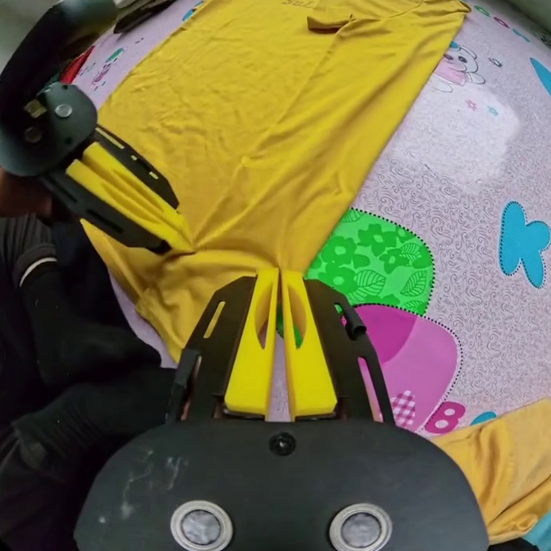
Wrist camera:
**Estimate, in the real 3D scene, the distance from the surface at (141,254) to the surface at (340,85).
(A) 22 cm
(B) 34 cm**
B

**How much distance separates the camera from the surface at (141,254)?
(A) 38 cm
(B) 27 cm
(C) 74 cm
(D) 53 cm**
B

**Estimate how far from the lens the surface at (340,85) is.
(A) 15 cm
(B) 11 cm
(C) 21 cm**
C

